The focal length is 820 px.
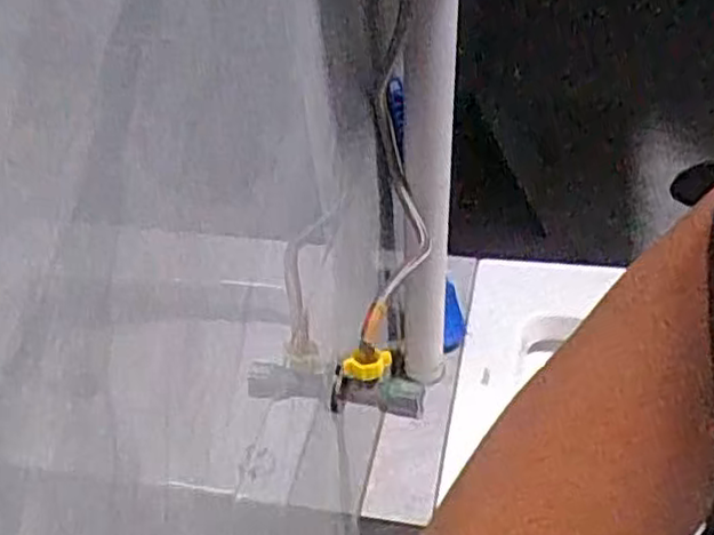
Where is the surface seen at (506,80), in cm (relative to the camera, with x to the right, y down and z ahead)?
(16.2, -20.2, 88.9)

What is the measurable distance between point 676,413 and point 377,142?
61.6cm

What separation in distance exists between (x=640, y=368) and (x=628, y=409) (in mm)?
14

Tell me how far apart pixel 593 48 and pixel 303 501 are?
0.65 meters

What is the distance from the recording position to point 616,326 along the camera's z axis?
289 mm

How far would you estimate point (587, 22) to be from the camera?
964mm

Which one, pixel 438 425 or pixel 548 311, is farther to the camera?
pixel 548 311

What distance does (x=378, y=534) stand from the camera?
0.88 m

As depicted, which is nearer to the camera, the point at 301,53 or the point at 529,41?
the point at 301,53

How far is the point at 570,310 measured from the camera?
1.20 m

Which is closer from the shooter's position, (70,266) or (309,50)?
(70,266)

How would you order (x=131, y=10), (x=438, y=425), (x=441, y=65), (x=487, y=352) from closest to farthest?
(x=131, y=10) → (x=441, y=65) → (x=438, y=425) → (x=487, y=352)

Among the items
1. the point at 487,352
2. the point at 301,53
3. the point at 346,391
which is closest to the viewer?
the point at 301,53

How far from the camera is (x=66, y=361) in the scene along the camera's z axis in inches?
11.90

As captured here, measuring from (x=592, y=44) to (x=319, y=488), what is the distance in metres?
0.62

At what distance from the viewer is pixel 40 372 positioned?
11.34 inches

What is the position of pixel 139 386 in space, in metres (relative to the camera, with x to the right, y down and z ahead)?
(-0.094, 0.052, 0.353)

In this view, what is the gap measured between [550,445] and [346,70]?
0.51 metres

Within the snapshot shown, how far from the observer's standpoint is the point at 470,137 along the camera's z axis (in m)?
0.92

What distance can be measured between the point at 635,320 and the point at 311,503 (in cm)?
72.2

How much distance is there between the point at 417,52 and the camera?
0.80m

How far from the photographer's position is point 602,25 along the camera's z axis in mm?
1005

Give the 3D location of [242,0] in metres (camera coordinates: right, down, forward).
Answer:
(-0.065, -0.151, 0.462)
